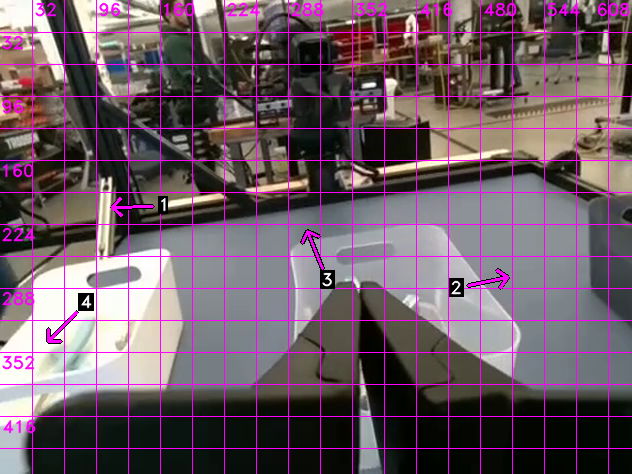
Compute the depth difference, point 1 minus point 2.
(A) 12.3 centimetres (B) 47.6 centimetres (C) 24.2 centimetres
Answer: C
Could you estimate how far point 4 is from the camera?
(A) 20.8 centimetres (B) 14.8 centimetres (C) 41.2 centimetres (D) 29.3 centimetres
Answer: C
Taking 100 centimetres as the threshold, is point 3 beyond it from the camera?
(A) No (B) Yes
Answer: A
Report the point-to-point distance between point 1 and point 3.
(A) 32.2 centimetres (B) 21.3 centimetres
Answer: A
